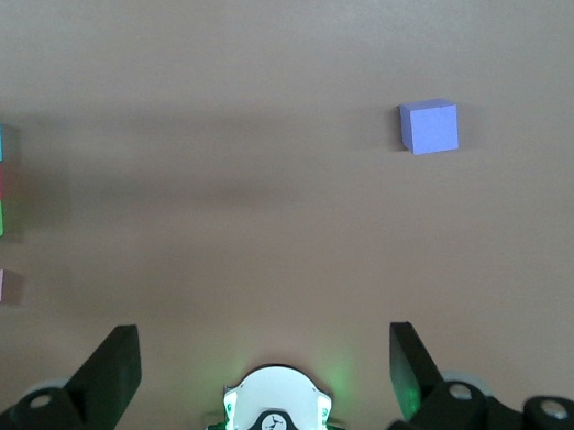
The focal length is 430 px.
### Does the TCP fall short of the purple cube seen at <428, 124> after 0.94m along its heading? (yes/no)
No

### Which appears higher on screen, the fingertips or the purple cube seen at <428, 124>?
The purple cube seen at <428, 124> is higher in the camera image.

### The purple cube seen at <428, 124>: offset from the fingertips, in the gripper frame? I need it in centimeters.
You'd move 18.9cm right, 7.8cm up and 40.0cm forward.

